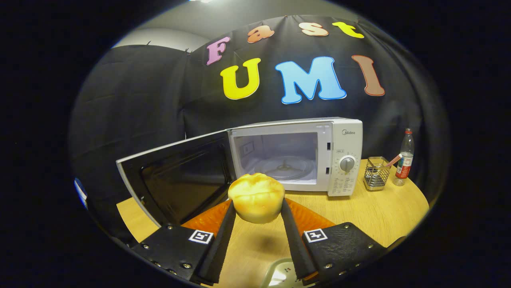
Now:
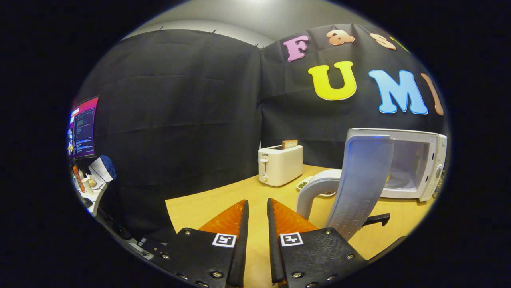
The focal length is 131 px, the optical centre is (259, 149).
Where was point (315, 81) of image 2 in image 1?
[224, 82]
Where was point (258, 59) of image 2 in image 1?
[184, 64]
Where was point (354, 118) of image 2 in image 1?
[259, 113]
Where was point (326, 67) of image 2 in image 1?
[236, 67]
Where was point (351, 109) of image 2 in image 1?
[257, 104]
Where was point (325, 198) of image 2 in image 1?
hidden
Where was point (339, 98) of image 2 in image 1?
[243, 96]
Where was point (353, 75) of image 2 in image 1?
[258, 71]
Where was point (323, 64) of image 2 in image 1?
[235, 64]
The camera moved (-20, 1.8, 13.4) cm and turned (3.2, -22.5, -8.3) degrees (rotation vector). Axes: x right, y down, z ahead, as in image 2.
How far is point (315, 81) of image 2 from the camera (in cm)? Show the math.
Same point in image 1: (224, 82)
Lens distortion: too large to triangulate
Depth ≈ 66.1 cm
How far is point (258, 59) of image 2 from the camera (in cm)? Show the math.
Same point in image 1: (184, 64)
Lens distortion: too large to triangulate
Depth ≈ 90.2 cm
